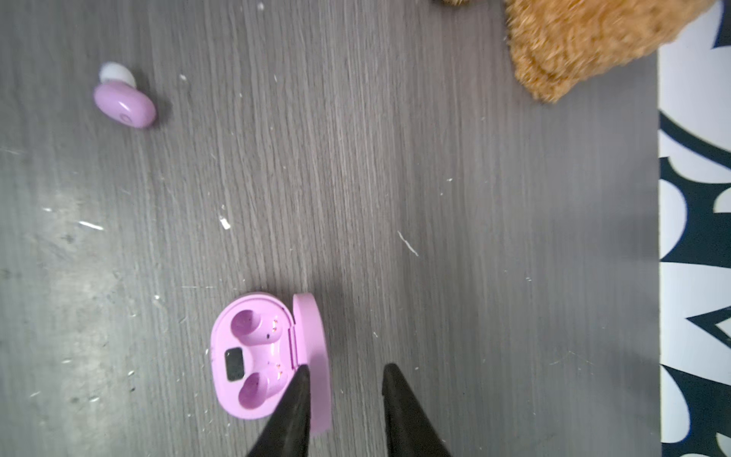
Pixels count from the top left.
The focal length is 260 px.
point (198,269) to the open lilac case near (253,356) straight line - 0.052 meters
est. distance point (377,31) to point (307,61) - 0.054 meters
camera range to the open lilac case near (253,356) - 0.124 meters
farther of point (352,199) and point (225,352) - point (352,199)
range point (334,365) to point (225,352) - 0.069 meters
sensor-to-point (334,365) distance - 0.163 meters
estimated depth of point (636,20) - 0.157 meters
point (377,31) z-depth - 0.170 meters
